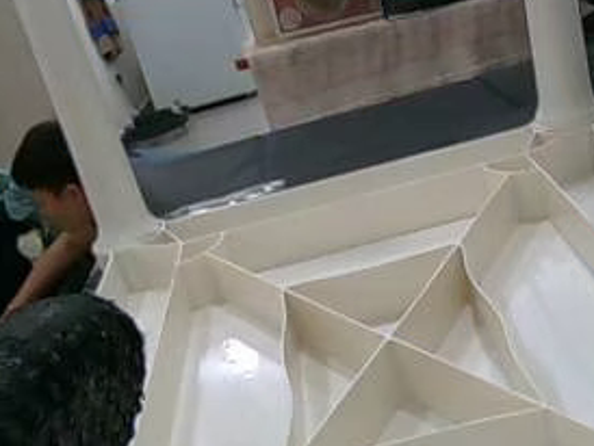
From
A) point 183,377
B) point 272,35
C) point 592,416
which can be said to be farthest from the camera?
point 272,35

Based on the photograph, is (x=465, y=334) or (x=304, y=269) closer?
(x=465, y=334)

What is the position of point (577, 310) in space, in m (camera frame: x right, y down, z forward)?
(0.139, 0.044, 0.430)

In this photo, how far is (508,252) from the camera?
0.508 metres

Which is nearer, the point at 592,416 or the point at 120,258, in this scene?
the point at 592,416

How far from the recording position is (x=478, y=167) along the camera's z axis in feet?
1.882

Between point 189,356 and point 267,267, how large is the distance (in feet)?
0.346

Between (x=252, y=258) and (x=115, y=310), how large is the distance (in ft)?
1.610

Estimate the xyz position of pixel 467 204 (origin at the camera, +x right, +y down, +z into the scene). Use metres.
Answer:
(0.111, -0.012, 0.572)

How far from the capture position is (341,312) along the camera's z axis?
47.3 centimetres

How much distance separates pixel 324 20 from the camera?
136.0 centimetres

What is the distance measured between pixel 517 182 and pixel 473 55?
837 mm

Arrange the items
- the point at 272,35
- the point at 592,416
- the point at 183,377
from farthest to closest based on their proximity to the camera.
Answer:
the point at 272,35
the point at 183,377
the point at 592,416

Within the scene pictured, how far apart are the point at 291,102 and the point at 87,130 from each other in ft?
2.643

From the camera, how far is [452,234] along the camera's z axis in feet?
1.814

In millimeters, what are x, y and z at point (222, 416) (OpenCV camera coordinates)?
(-36, 95, 433)

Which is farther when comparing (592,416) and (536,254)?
(536,254)

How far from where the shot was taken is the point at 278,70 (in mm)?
1359

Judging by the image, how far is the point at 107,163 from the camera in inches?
23.69

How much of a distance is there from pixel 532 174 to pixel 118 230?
28.0 cm

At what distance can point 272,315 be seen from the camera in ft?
1.620

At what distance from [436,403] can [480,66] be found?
3.422ft

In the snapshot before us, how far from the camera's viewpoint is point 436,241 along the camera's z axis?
1.805 ft
